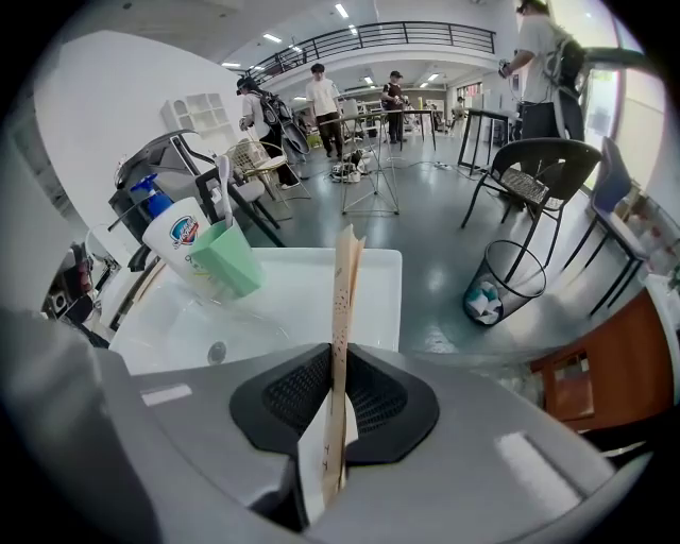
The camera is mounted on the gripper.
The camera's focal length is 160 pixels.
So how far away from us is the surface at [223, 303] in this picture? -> Depth: 8.2 in.
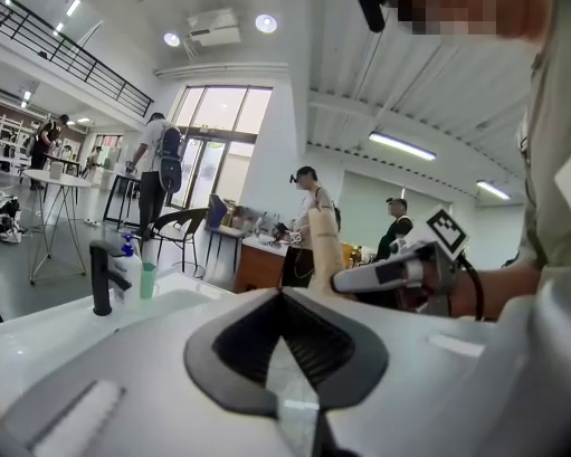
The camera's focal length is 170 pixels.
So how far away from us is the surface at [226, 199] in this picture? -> Depth: 170.5 in.
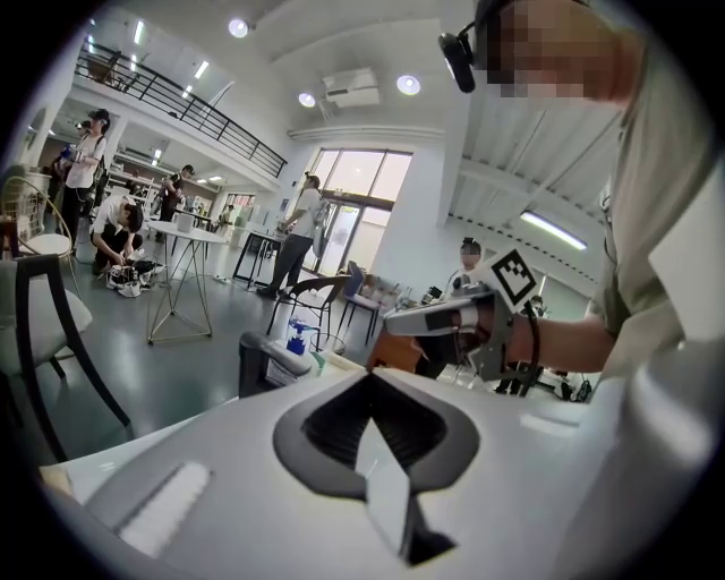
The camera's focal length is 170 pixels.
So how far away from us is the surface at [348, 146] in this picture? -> Depth: 184.8 in.
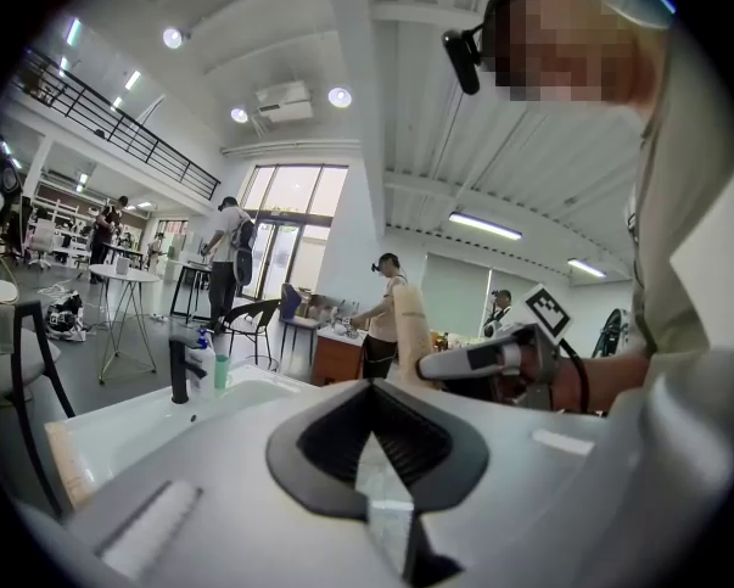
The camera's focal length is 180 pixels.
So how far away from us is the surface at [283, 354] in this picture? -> Depth: 81.2 in.
